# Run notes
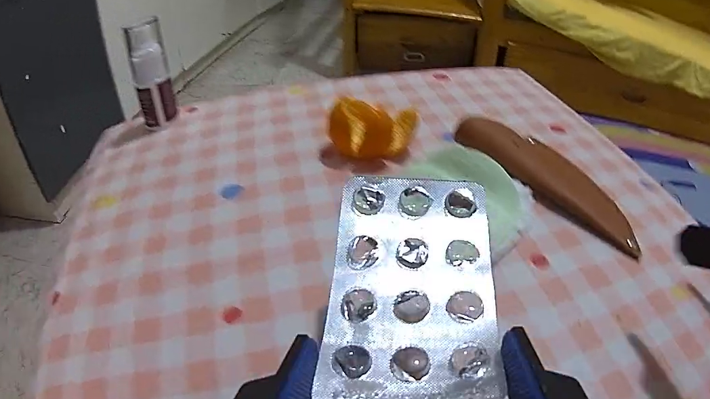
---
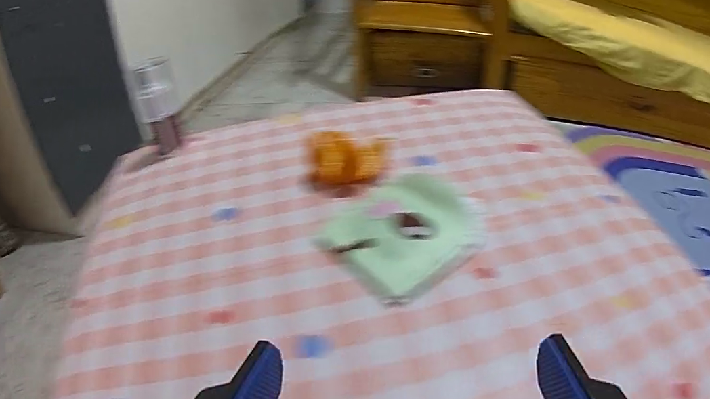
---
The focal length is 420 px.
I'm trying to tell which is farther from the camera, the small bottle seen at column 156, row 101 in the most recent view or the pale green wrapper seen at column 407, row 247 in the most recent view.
The small bottle sits farther back.
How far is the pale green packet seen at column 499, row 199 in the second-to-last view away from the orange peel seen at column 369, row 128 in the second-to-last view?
~9.0 cm
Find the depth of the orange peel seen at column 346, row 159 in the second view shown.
29.1 cm from the camera.
